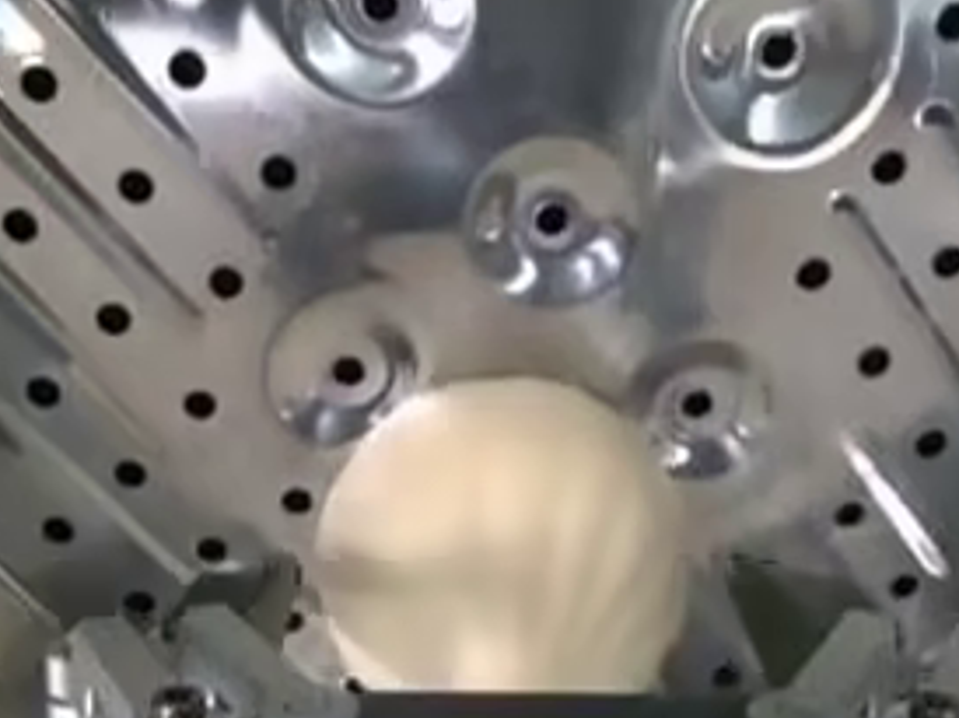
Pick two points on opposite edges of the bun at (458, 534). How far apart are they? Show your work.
True span ≈ 7.9 cm
Edge pixels: (316, 534), (691, 534)
Apparent span = 691 - 316 = 375 px
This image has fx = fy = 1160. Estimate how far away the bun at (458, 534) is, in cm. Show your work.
Distance from the camera = focal length × true span / apparent span = 1160 × 7.9 / 375 = 24.4 cm
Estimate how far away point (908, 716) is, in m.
0.159
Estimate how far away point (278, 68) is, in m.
0.210
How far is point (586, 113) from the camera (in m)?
0.214
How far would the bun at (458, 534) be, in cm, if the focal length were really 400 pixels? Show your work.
Distance from the camera = focal length × true span / apparent span = 400 × 7.9 / 375 = 8.4 cm
